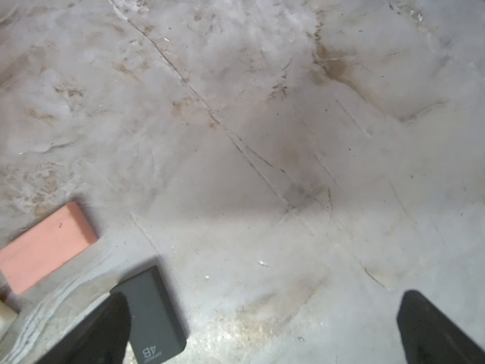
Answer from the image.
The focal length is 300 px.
Drawing a vertical divider line midway between the pink eraser at (60, 236) and the dark eraser at (157, 335), which side of it is the dark eraser at (157, 335) on, right or left? right
To set a block down between the dark eraser at (157, 335) and the pink eraser at (60, 236) in the image, which side of the pink eraser at (60, 236) should it go on, left or right? right
